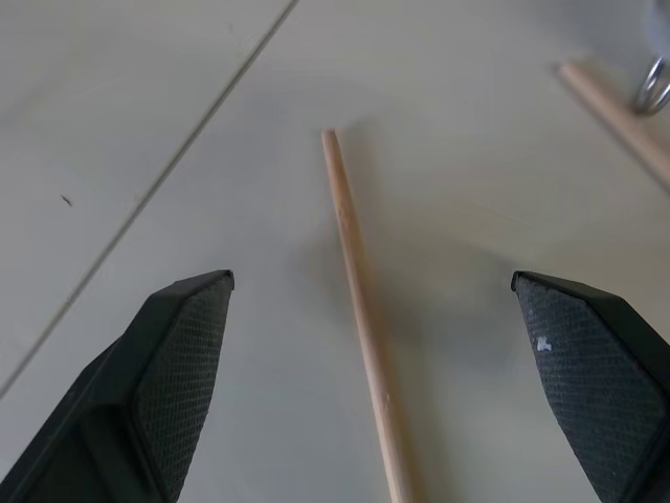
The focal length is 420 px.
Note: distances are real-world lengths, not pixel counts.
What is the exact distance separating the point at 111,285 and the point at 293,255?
5.7cm

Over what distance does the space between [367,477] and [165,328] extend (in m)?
0.059

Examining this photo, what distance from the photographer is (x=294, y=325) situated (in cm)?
10.7

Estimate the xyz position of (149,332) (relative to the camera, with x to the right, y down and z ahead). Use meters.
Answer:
(-0.030, 0.013, 0.067)

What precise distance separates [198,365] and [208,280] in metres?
0.019

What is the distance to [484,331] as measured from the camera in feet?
0.332

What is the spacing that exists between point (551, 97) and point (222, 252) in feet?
0.347

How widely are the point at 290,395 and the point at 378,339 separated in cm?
2.6

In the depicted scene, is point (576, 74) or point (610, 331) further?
point (576, 74)

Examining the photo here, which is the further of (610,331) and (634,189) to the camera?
(634,189)

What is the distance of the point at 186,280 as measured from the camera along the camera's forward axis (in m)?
0.090

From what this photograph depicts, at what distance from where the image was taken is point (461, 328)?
0.102 m

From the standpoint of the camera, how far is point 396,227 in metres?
0.112

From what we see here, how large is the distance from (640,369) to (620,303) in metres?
0.017

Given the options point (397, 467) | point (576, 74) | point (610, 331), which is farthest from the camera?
point (576, 74)

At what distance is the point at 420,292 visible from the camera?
0.348 ft

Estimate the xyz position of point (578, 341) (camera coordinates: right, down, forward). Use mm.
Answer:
(45, 16, 75)

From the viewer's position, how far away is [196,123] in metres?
0.134

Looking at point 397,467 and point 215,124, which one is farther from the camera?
point 215,124

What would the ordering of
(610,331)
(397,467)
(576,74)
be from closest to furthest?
(610,331) < (397,467) < (576,74)

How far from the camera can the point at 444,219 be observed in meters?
0.111

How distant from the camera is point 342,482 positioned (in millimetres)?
95

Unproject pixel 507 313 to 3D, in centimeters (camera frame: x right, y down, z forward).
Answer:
(4.3, 1.5, 10.2)
